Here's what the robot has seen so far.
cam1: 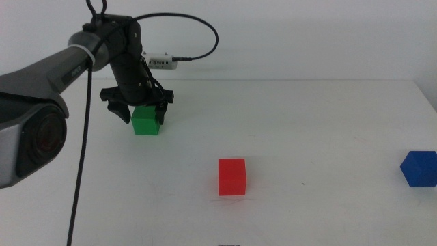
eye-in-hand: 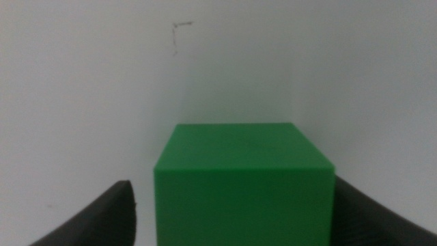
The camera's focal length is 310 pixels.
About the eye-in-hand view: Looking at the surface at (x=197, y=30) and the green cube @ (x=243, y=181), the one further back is the surface at (x=197, y=30).
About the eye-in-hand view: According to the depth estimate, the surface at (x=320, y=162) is 10.3 centimetres from the camera.
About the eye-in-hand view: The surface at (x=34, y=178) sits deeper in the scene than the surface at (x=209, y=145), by 2.5 centimetres.
